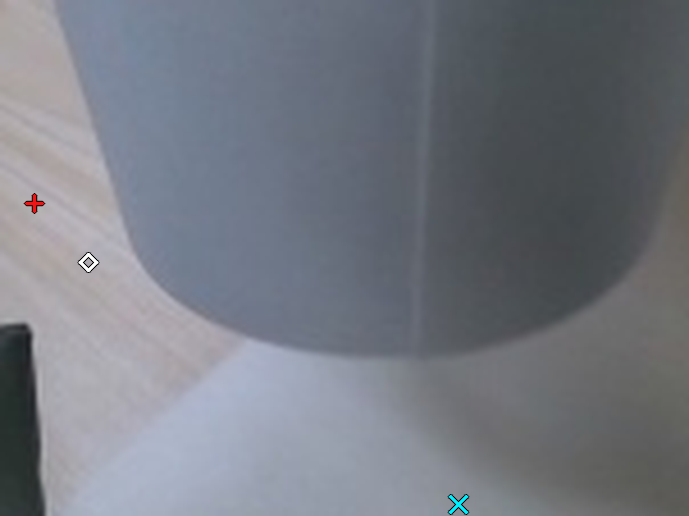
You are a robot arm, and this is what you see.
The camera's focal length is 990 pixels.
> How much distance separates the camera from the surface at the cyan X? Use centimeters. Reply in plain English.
Around 17.9 cm.
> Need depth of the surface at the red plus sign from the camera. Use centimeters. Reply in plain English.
I'd say 25.7 cm.
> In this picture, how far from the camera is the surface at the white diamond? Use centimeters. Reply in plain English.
The camera is 24.0 cm from the surface at the white diamond.
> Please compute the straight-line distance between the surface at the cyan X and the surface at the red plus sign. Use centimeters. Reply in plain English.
It's about 14.2 cm.
